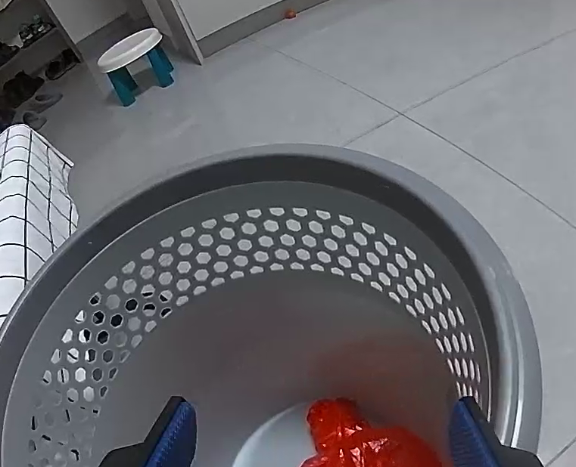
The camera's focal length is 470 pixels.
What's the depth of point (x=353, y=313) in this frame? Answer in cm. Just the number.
29.5

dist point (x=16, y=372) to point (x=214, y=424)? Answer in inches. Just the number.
7.9

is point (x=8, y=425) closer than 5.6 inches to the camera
no

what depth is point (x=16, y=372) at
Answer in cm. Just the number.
21.6

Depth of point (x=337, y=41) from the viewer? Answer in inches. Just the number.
55.9

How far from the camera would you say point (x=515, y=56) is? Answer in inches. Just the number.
42.7

